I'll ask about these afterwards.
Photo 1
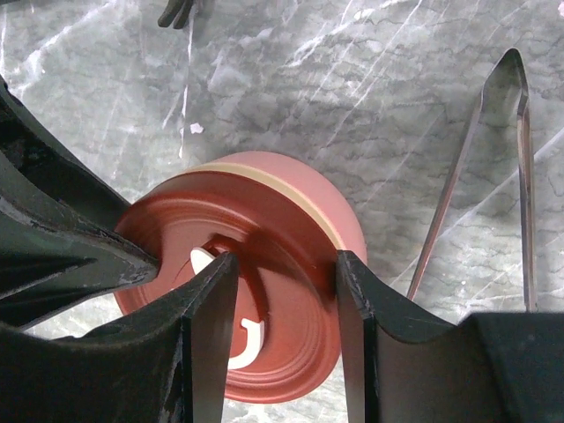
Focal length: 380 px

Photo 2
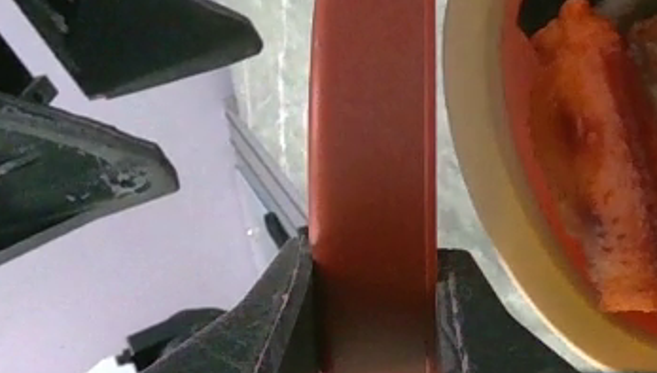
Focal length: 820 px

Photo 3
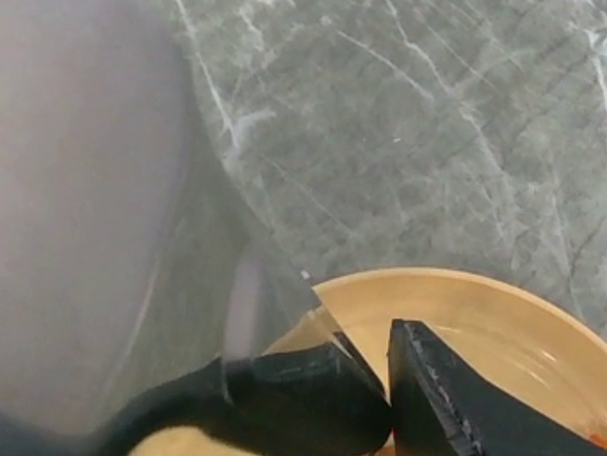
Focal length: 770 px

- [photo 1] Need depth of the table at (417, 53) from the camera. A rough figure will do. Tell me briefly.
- Roughly 16 cm from the viewpoint.
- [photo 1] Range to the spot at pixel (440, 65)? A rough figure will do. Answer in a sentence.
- It's 16 cm away.
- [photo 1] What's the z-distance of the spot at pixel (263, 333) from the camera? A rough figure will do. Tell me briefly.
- Roughly 16 cm from the viewpoint.
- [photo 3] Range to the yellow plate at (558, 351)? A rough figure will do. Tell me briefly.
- 29 cm, roughly.
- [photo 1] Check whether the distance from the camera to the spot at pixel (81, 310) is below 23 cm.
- No
